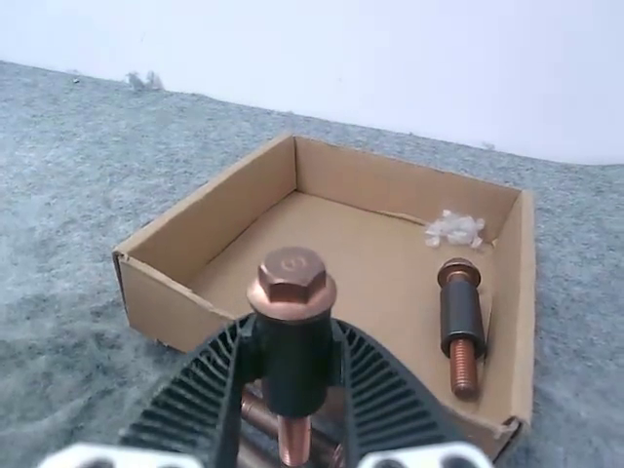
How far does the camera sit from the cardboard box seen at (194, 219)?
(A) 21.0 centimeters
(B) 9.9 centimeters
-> (A)
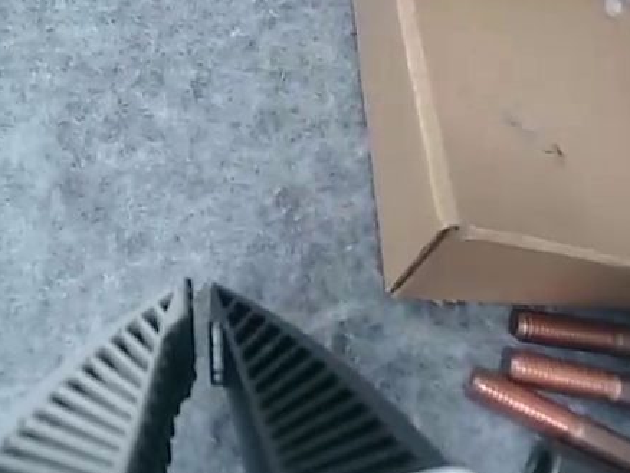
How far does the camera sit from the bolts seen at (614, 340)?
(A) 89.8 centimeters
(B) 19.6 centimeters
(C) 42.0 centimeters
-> (B)
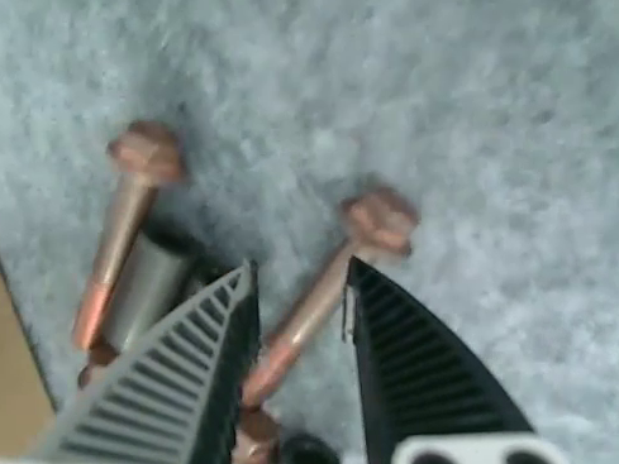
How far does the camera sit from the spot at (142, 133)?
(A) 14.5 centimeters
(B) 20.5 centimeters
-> (A)
